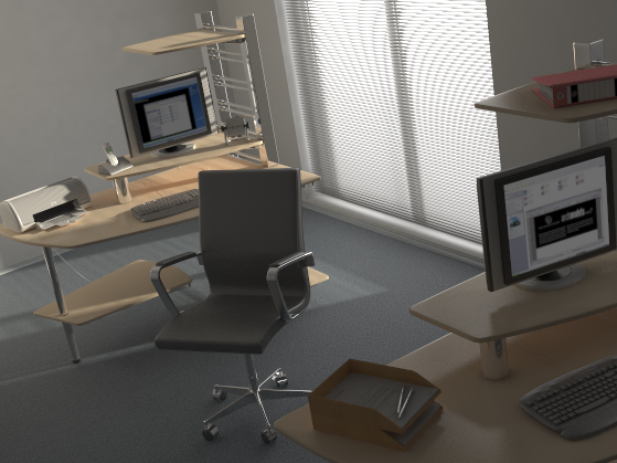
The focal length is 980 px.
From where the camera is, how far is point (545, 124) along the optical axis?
4739mm

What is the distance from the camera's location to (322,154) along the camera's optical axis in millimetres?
6666

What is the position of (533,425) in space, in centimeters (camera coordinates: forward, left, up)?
(270, -62, -54)

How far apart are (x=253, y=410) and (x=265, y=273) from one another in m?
0.64

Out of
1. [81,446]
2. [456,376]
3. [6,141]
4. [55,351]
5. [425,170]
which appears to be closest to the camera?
[456,376]

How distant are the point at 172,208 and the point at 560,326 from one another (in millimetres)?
2340

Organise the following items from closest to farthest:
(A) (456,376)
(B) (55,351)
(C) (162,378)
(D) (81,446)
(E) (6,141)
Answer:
(A) (456,376)
(D) (81,446)
(C) (162,378)
(B) (55,351)
(E) (6,141)

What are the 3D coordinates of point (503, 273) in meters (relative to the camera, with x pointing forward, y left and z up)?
(3.05, -0.61, -0.13)

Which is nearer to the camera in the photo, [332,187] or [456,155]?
[456,155]

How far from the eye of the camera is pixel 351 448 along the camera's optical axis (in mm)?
2741

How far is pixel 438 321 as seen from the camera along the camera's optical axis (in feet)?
9.93

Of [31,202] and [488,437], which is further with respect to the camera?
[31,202]

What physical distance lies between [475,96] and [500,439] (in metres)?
2.88

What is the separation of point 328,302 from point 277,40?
6.77 feet

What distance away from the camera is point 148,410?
4.60 metres

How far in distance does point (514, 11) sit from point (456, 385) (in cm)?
235

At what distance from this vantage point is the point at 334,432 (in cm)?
281

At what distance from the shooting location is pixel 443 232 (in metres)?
5.94

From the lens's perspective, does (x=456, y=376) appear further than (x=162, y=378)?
No

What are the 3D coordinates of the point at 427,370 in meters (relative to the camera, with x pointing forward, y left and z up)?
(3.07, -0.37, -0.44)

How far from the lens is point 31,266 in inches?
262

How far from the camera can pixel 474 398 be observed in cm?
288

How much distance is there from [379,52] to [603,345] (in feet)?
10.9
